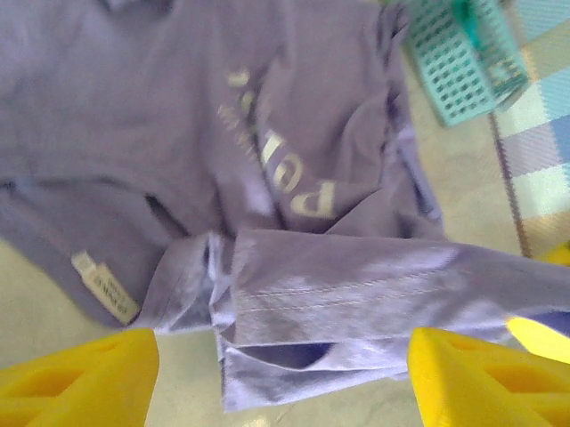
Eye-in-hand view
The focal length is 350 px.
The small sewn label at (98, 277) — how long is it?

Around 5.3 cm.

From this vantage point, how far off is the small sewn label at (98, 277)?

Around 21.9 cm.

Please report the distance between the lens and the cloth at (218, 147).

Around 27.4 cm.

